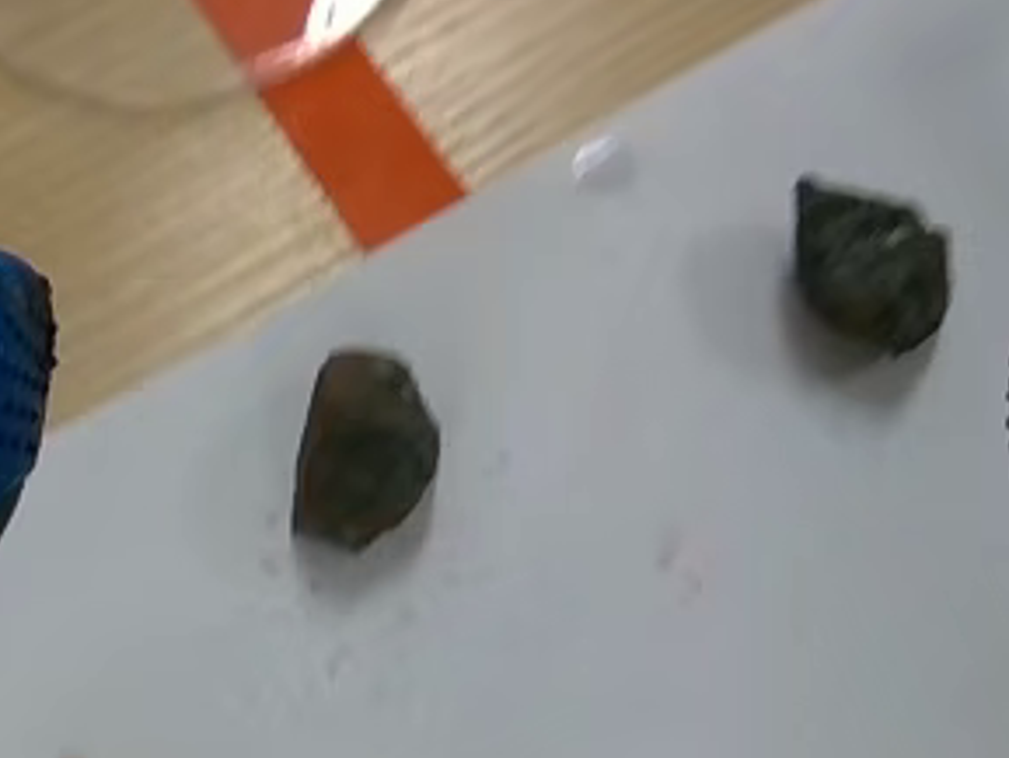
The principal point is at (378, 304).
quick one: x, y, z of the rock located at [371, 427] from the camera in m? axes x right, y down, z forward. (-0.001, 0.016, 0.184)
